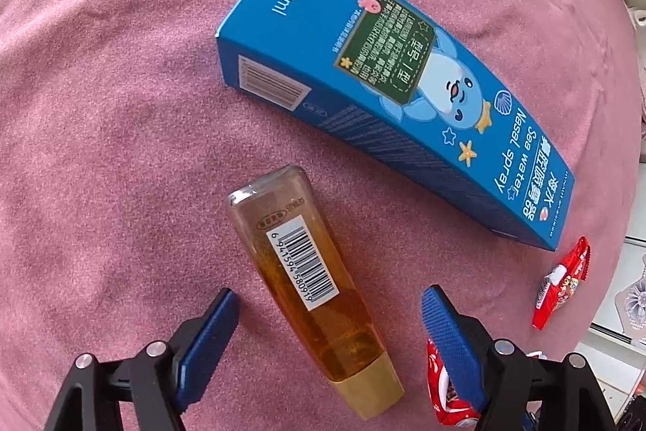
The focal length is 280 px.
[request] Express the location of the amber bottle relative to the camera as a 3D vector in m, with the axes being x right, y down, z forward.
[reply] (-0.005, 0.023, 0.094)
